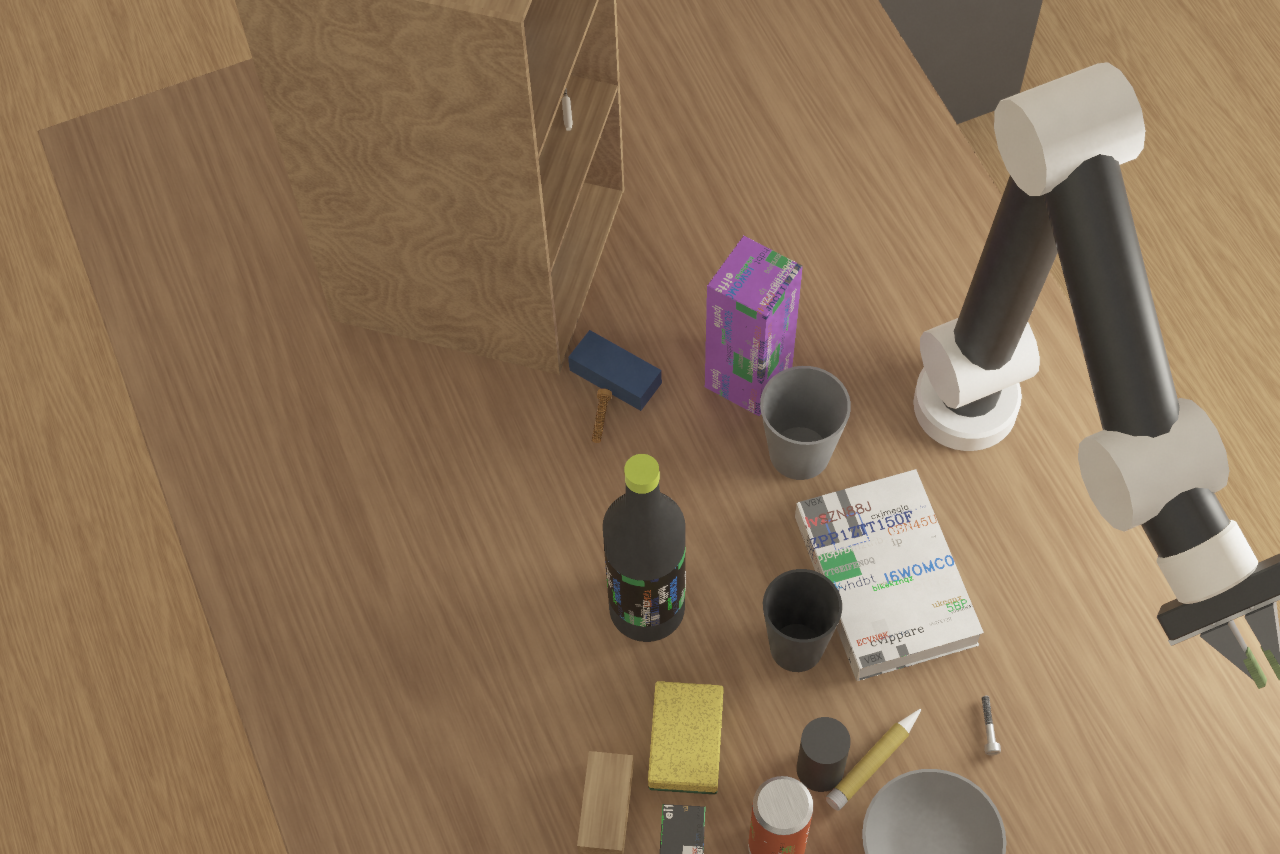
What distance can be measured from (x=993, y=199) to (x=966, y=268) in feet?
0.323

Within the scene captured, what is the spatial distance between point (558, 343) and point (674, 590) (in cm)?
32.6

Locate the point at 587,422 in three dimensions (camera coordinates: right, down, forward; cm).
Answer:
(-5.5, -0.5, 202.3)

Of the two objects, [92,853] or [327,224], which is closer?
[327,224]

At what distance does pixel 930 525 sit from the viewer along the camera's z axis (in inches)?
75.69

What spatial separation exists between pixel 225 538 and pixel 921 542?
70.5cm

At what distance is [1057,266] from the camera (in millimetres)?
2913

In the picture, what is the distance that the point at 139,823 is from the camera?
2528 mm

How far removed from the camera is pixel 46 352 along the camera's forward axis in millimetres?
2874

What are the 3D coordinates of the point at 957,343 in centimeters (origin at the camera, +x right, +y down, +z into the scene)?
(31.1, -8.2, 188.3)

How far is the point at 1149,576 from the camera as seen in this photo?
6.326 feet

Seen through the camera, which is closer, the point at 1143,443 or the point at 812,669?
the point at 1143,443

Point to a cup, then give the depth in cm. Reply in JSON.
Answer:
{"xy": [800, 617], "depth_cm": 189.5}

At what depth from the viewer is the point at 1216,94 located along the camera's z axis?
3.061 metres

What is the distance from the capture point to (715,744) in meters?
1.825

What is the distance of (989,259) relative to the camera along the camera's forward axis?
1727 mm

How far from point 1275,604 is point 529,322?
2.591 ft

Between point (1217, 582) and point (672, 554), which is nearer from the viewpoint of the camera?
point (1217, 582)

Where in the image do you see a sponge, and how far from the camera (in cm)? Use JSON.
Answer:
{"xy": [686, 738], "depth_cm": 182.9}
